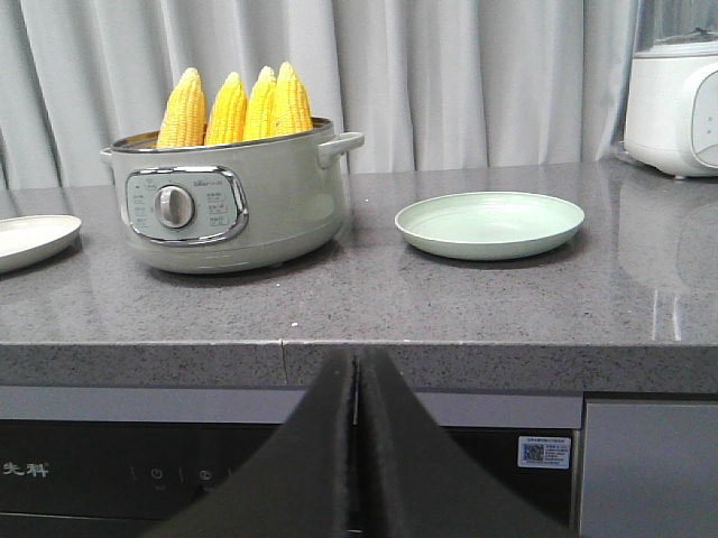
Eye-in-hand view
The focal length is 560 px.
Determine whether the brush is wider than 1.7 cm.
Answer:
not in view
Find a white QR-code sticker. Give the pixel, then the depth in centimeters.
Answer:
544,452, 44.5 cm
